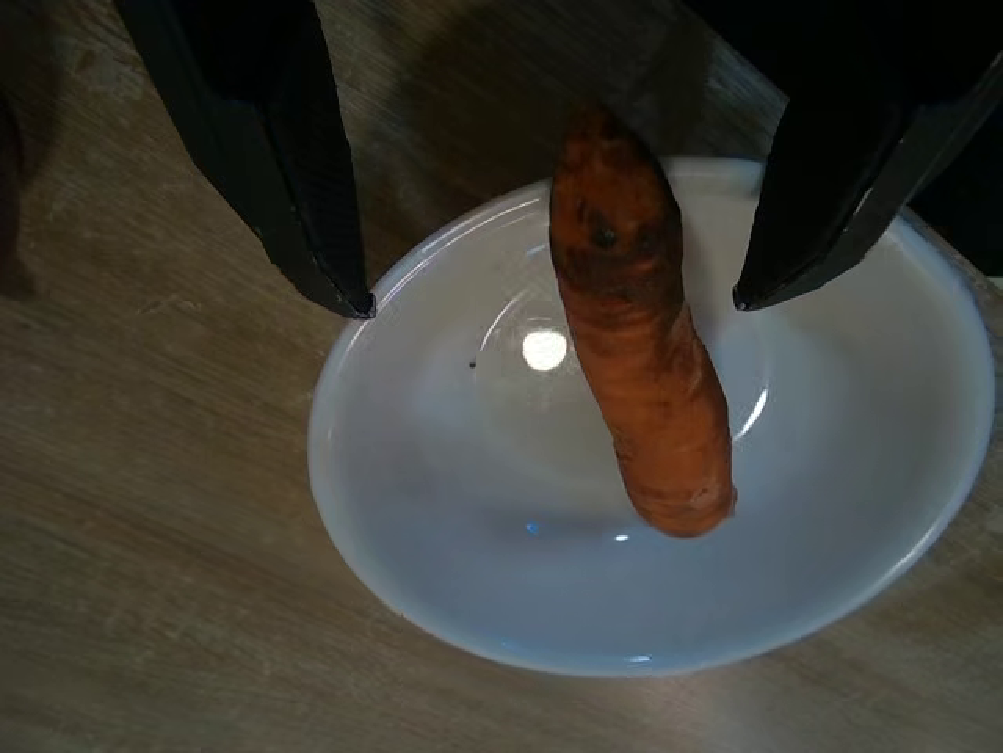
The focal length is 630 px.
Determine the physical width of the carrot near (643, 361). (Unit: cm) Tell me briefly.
The true width of the carrot near (643, 361) is 2.2 cm.

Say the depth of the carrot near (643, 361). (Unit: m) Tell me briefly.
From the lens, the carrot near (643, 361) is about 0.119 m away.

